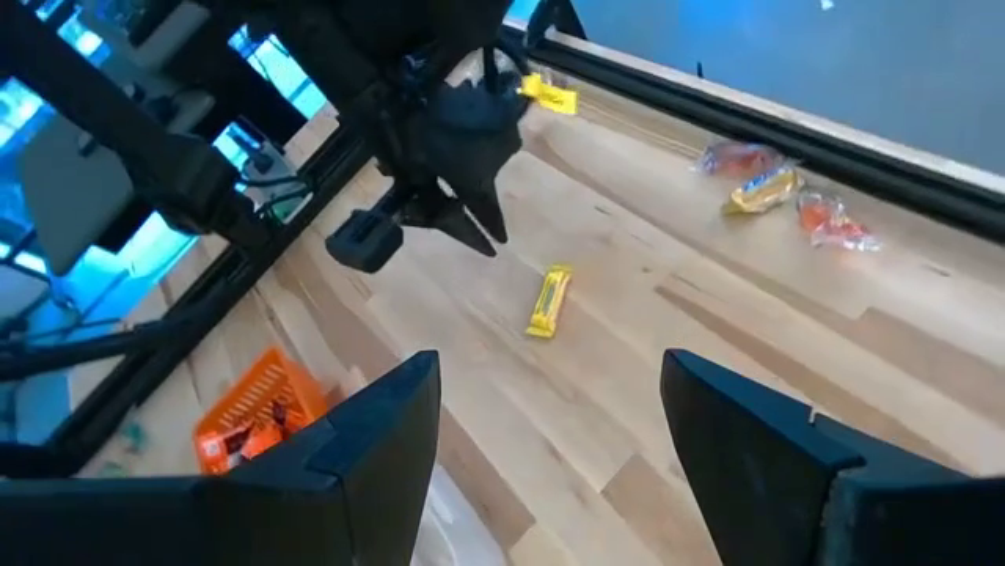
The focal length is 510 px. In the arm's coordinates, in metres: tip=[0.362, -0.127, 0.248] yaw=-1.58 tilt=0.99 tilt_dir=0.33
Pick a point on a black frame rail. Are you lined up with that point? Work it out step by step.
Black frame rail: at (947, 198)
Going straight down, the gripper lands at: (726, 515)
Error right in the picture ≈ 0.167 m
Error up in the picture ≈ 0.168 m
Picture right, in the arm's axes = (cos(yaw), sin(yaw)) = (cos(-1.58), sin(-1.58)) = (-0.009, -1.000)
Picture up, in the arm's axes = (-sin(yaw), cos(yaw)) = (1.000, -0.009)
Move = error right × picture right + error up × picture up = 0.167 × (-0.009, -1.000) + 0.168 × (1.000, -0.009) = (0.166, -0.169) m
New position = tip + move = (0.362, -0.127) + (0.166, -0.169) = (0.528, -0.296) m
Length of the move = √(0.166² + (-0.169)²) = 0.237 m
Lined up (within 0.02 m)? 0.237 ≥ 0.02, so no
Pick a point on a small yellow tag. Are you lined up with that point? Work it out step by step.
Small yellow tag: at (559, 99)
Going straight down, the gripper lands at: (726, 515)
Error right in the picture ≈ -0.044 m
Error up in the picture ≈ 0.264 m
Picture right, in the arm's axes = (cos(yaw), sin(yaw)) = (cos(-1.58), sin(-1.58)) = (-0.009, -1.000)
Picture up, in the arm's axes = (-sin(yaw), cos(yaw)) = (1.000, -0.009)
Move = error right × picture right + error up × picture up = -0.044 × (-0.009, -1.000) + 0.264 × (1.000, -0.009) = (0.264, 0.042) m
New position = tip + move = (0.362, -0.127) + (0.264, 0.042) = (0.626, -0.085) m
Length of the move = √(0.264² + 0.042²) = 0.267 m
Lined up (within 0.02 m)? 0.267 ≥ 0.02, so no
